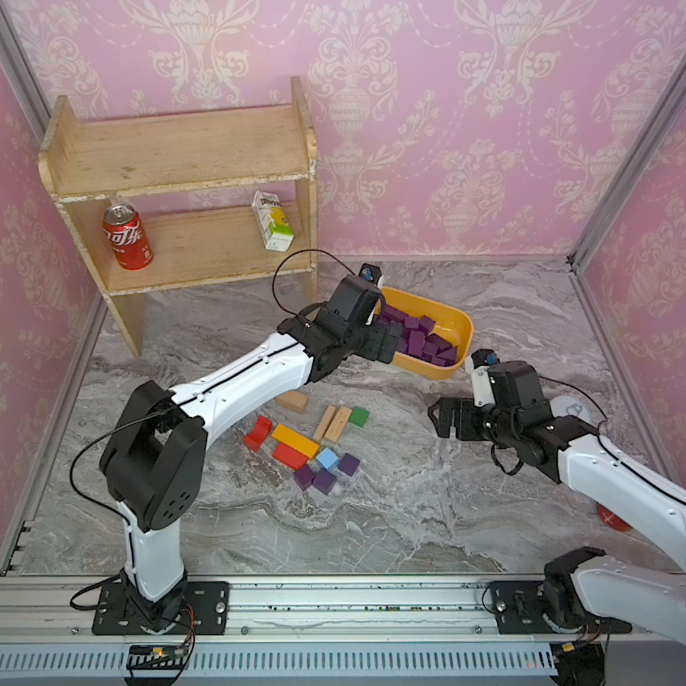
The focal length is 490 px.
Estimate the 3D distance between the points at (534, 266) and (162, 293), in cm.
91.2
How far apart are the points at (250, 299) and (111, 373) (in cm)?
34.0
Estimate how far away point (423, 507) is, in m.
0.853
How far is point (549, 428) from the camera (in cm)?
63.4
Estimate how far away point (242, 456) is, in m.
0.915
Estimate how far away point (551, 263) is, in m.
1.235
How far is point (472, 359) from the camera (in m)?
0.821
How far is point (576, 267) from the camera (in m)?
1.264
